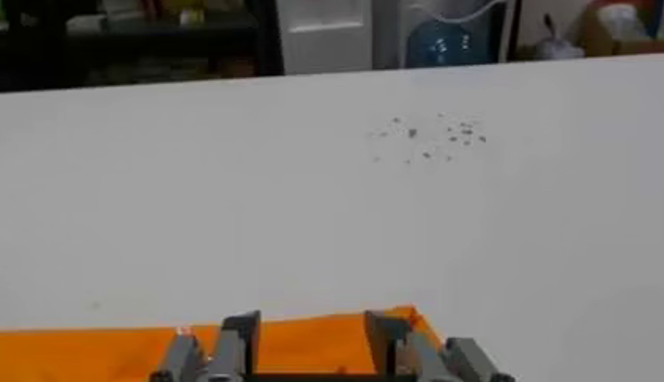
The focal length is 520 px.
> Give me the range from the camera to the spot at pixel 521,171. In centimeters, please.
Estimated at 48.6 cm.
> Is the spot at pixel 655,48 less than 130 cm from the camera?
No
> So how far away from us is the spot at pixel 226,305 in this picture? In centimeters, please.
The spot at pixel 226,305 sits about 37.6 cm away.
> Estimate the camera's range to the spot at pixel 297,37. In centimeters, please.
Looks like 168.5 cm.
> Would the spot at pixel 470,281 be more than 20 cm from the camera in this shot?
Yes
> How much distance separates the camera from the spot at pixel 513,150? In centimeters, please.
51.1 cm or so.
